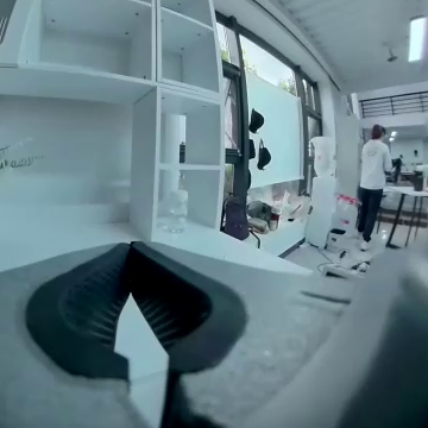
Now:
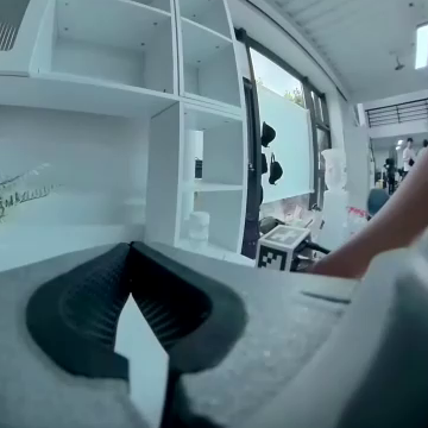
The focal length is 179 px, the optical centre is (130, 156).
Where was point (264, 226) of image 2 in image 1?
[252, 210]
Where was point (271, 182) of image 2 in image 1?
[260, 167]
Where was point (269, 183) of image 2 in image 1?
[257, 168]
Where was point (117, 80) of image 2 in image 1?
[102, 68]
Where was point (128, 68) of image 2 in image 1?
[113, 56]
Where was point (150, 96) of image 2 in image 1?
[131, 83]
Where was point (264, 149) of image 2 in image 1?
[252, 135]
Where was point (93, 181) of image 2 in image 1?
[81, 163]
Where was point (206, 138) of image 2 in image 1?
[188, 122]
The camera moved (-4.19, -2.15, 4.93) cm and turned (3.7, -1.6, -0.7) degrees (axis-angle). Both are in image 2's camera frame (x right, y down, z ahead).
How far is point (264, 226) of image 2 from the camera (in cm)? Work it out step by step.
In image 1: (252, 210)
Lens distortion: too large to triangulate
Depth ≈ 140.0 cm
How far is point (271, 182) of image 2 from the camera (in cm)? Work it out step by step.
In image 1: (260, 167)
Lens distortion: too large to triangulate
Depth ≈ 157.3 cm
